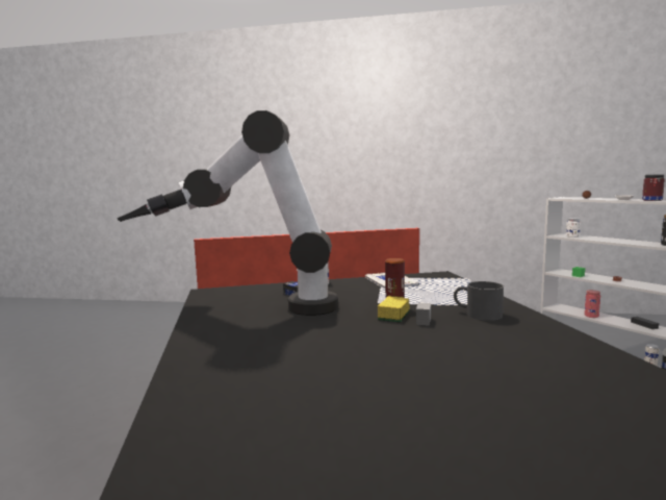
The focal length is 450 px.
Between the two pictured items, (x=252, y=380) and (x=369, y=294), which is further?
(x=369, y=294)

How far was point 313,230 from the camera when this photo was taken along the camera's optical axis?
1196mm

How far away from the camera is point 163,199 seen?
1220mm

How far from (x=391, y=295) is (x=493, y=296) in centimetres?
26.1

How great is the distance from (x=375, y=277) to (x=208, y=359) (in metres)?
0.767

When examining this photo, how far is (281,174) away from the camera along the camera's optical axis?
1164mm

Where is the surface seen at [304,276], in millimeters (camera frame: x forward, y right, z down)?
(1211, -77, 71)

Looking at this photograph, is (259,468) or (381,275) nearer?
(259,468)

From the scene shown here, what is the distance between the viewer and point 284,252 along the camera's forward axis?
1868 millimetres

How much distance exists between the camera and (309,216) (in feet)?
3.911

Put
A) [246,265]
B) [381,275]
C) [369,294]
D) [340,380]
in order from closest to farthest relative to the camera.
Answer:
[340,380] → [369,294] → [381,275] → [246,265]

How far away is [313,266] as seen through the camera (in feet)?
3.881

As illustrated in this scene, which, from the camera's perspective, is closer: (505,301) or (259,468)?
(259,468)

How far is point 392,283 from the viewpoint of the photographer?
121.5cm

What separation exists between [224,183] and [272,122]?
0.778 feet

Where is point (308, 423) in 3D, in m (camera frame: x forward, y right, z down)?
(0.679, -0.037, 0.260)

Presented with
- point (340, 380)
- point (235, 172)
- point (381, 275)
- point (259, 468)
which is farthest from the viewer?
point (381, 275)

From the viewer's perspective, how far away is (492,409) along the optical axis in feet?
2.310

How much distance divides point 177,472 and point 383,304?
67.3cm

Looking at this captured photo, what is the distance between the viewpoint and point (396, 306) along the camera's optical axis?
112.5 cm

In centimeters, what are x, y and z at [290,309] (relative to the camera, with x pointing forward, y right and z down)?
(122.5, -11.4, 16.2)

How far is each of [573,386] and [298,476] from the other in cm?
50.3

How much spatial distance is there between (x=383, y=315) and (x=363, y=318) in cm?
5.6
